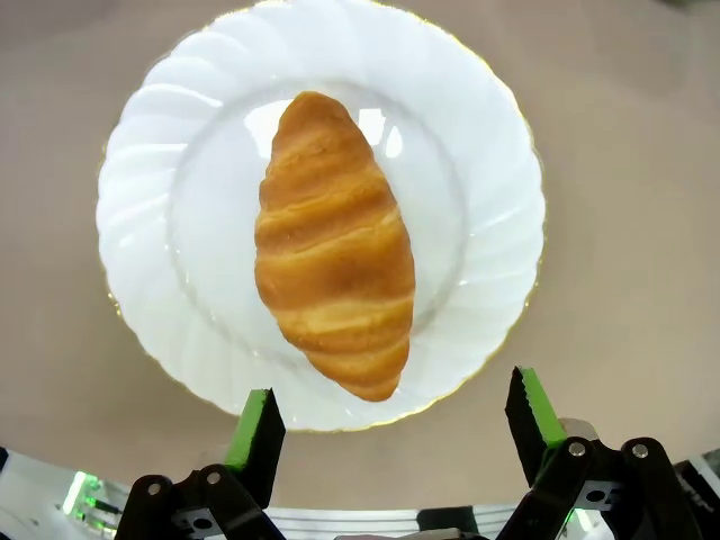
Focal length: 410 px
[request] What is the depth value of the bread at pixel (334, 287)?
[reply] Roughly 15.7 cm
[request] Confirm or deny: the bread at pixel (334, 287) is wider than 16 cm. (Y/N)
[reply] N
